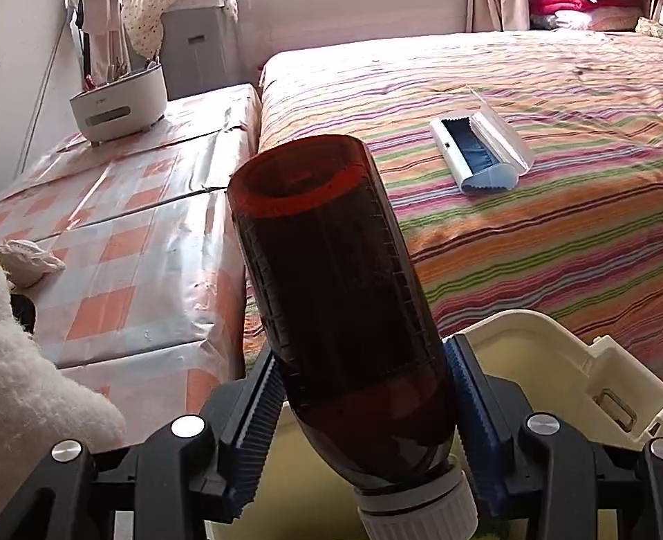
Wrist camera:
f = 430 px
**Question:** Hey, which is nearer the camera, the open cream trash bin at [545, 340] or the brown bottle at [337, 292]?
**Answer:** brown bottle

**Question:** How far away does the spot at pixel [77, 169] sit from the point where this was shot, in centimetres? Digits only.
**Answer:** 66.6

**Question:** In terms of depth, which comes first from the camera: the spot at pixel [90, 275] or the spot at pixel [41, 464]?
**Answer:** spot at pixel [41, 464]

**Question:** Depth difference? the spot at pixel [97, 307] vs. the spot at pixel [396, 417]. Report lengths in centimetres. Digits only.
**Answer:** 22.2

**Question:** I want to know how far the spot at pixel [206, 127] is from the camera. Report lengths in centimetres. Digits only.
**Answer:** 69.9

**Question:** the depth at the spot at pixel [295, 393], in centimetres? Digits only.
**Answer:** 10.0

**Question:** Distance of the spot at pixel [77, 169] relative to the brown bottle at [337, 292], in centimetres? Digits only.
**Answer:** 76.1

